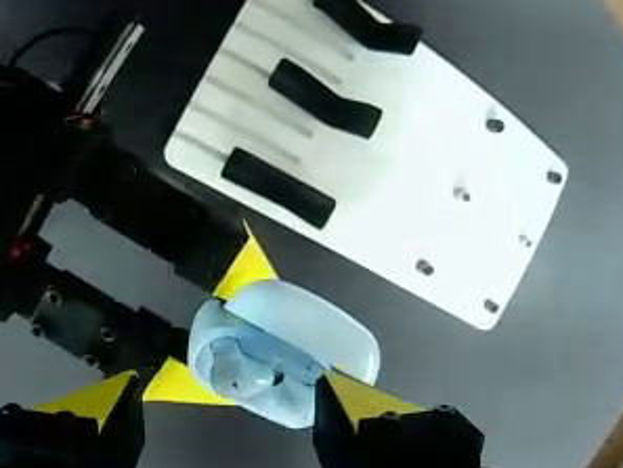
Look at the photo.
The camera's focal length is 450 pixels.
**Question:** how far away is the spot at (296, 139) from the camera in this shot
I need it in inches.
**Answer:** 11.1 in

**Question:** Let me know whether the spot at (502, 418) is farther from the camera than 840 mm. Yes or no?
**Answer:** no

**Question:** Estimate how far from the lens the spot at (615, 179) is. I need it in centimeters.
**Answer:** 37.7 cm

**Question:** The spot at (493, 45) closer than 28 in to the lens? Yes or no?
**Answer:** yes

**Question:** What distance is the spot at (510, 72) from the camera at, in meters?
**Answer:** 0.320 m

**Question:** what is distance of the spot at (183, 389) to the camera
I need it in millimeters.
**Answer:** 132 mm

